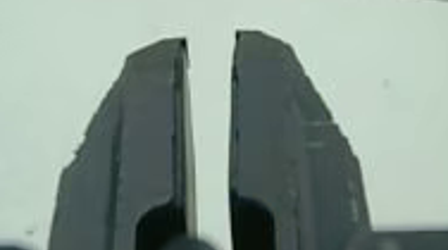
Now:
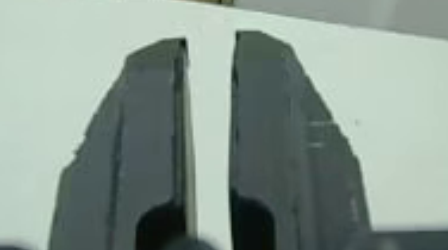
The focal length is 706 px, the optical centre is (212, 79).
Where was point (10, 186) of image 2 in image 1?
[25, 137]
